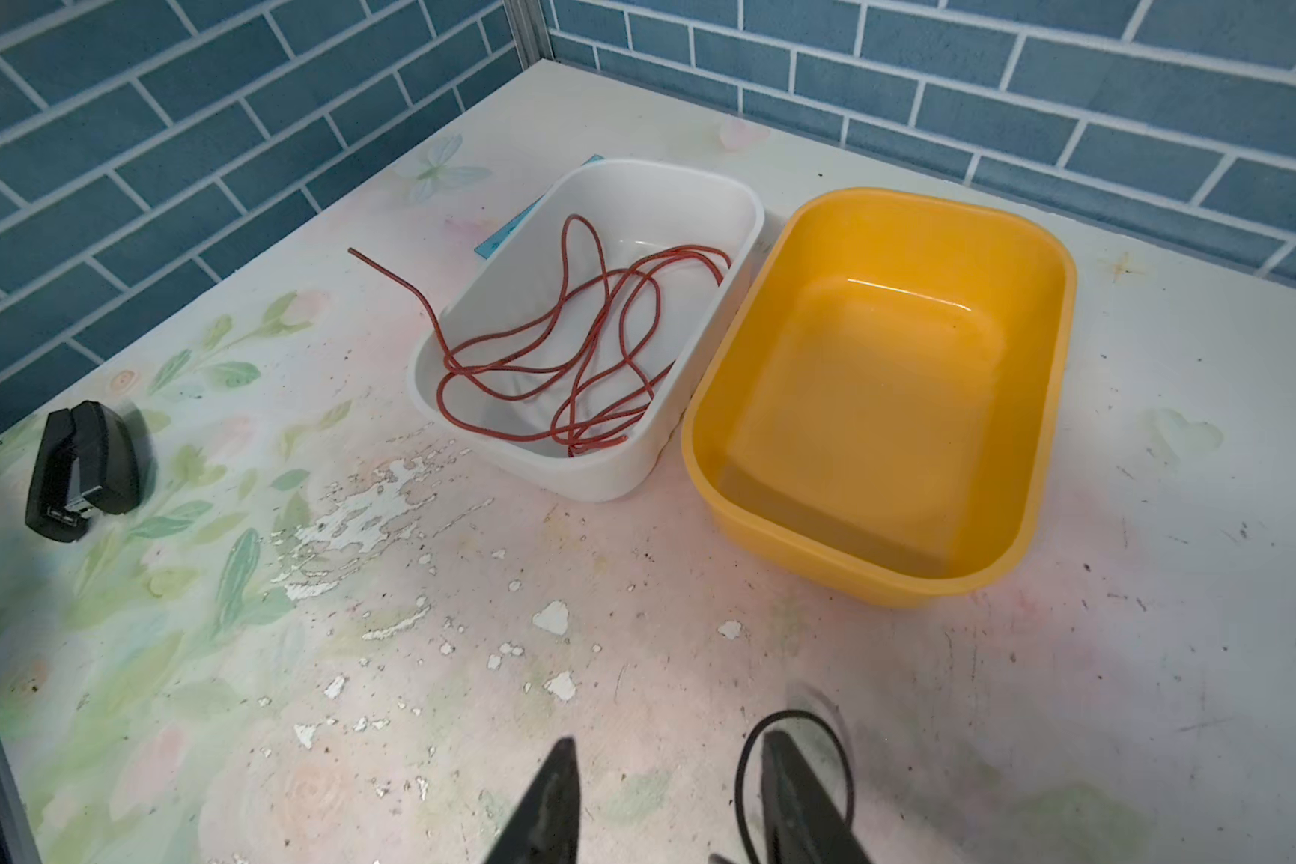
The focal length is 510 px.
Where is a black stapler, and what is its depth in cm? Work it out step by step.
Position in the image: (87, 472)
Edges: (73, 540), (103, 406)
Span in pixels = √((103 − 73)² + (540 − 406)²) = 137 px
Physical span ≈ 9.7 cm
Depth = focal length × physical span / span in pixels = 510 × 9.7 / 137 = 36.1 cm
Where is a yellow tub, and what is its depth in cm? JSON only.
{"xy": [871, 419], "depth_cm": 32.3}
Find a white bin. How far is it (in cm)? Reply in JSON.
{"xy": [650, 207], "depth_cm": 40.3}
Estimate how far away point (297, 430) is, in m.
0.38
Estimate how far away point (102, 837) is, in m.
0.26
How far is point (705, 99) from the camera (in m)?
0.57
